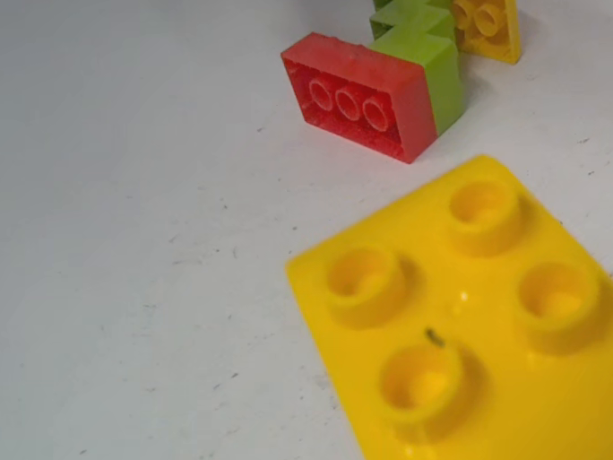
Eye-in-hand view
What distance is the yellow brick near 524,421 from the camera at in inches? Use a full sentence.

From the lens, the yellow brick near 524,421 is about 2.4 in away.

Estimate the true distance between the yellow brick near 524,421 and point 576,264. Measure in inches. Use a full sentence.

The direct distance between the yellow brick near 524,421 and point 576,264 works out to 0.9 in.

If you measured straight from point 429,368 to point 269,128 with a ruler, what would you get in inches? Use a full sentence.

The distance separating point 429,368 and point 269,128 is roughly 8.5 in.

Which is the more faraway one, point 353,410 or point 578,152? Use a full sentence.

Between point 353,410 and point 578,152, the object deeper in the scene is point 578,152.

